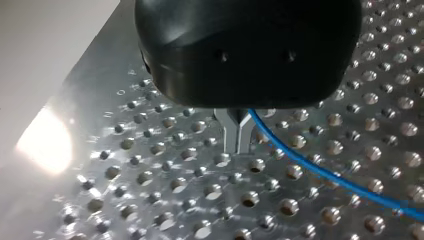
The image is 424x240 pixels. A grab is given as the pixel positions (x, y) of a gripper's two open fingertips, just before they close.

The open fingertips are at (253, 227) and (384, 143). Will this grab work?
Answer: No

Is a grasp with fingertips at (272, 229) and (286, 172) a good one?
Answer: No

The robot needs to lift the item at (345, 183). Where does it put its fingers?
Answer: [[252, 146], [411, 210]]

